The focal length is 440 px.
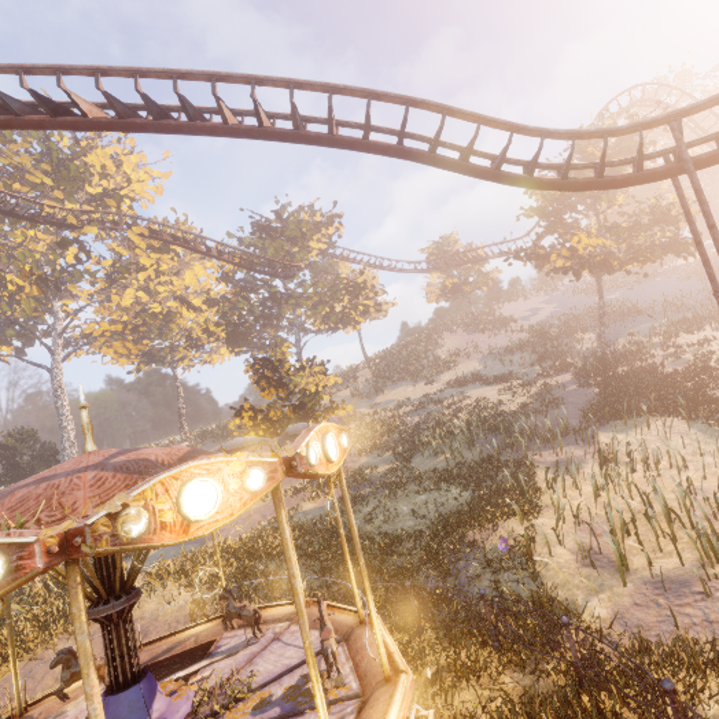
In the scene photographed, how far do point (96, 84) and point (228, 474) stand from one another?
423 inches

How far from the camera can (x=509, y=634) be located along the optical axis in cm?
919

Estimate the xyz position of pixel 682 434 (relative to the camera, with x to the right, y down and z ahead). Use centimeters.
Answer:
(1301, 297, 1719)

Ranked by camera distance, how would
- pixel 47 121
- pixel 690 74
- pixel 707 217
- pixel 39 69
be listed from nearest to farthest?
pixel 707 217 → pixel 39 69 → pixel 47 121 → pixel 690 74

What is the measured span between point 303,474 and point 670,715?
6.38 m

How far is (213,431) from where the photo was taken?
48541 millimetres

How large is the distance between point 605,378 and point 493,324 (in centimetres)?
2790

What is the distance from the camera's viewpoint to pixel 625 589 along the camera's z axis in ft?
30.5

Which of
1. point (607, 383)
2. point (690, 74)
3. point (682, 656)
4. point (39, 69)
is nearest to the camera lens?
point (682, 656)

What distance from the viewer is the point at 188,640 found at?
1016cm

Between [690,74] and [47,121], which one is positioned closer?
[47,121]

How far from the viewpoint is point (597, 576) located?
9.96 m

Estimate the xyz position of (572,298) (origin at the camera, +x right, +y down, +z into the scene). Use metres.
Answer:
(27.68, -7.99, 54.81)

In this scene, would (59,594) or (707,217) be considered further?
(59,594)

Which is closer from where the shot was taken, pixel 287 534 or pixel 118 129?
pixel 287 534

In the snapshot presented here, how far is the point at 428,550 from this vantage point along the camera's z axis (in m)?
13.0

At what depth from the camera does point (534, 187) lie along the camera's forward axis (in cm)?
1116

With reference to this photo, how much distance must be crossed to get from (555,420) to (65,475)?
21.1 meters

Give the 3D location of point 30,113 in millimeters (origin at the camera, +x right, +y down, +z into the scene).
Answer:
(-8729, -6606, 11757)

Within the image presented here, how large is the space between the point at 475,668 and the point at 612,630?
8.97ft

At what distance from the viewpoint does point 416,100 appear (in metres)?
10.0

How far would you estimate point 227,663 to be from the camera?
8.82 m

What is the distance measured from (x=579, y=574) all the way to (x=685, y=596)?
2061 millimetres
